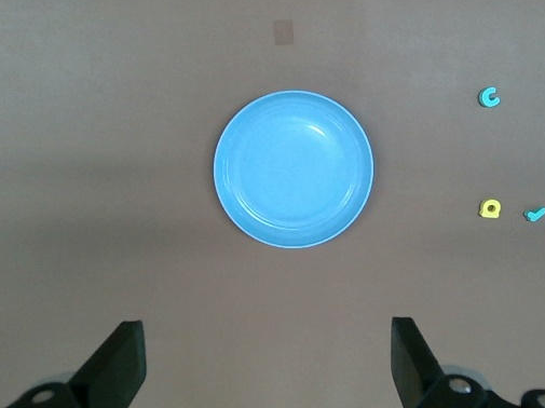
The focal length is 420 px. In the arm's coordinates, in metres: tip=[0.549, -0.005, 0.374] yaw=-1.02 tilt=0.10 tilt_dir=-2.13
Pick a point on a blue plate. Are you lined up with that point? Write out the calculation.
Blue plate: at (294, 171)
Spot straight below the gripper: (276, 168)
Gap right in the picture ≈ 0.022 m
Gap up in the picture ≈ -0.004 m
Picture right, in the arm's axes = (cos(yaw), sin(yaw)) = (cos(-1.02), sin(-1.02)) = (0.523, -0.852)
Picture up, in the arm's axes = (-sin(yaw), cos(yaw)) = (0.852, 0.523)
Move = gap right · picture right + gap up · picture up = 0.022 · (0.523, -0.852) + (-0.004) · (0.852, 0.523) = (0.008, -0.021) m
Goal = tip + move = (0.549, -0.005) + (0.008, -0.021) = (0.557, -0.026) m
Distance to move = √(0.008² + (-0.021)²) = 0.022 m
Lined up (within 0.02 m)? 0.022 ≥ 0.02, so no
